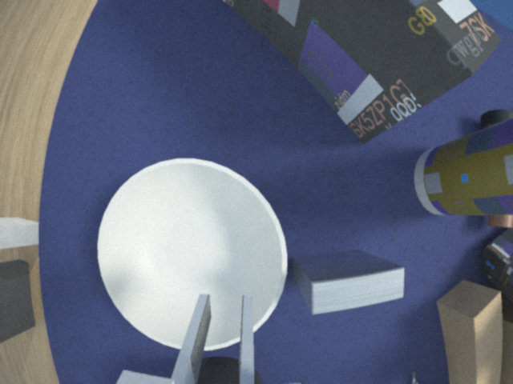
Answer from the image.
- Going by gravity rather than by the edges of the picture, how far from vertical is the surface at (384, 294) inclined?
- 90°
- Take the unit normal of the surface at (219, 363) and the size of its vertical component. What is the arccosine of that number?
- 85°
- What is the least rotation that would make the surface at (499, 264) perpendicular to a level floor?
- 1°
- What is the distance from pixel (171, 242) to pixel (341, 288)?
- 137 millimeters
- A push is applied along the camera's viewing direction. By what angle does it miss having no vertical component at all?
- 86°
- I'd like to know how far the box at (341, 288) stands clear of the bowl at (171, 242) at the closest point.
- 10 millimeters
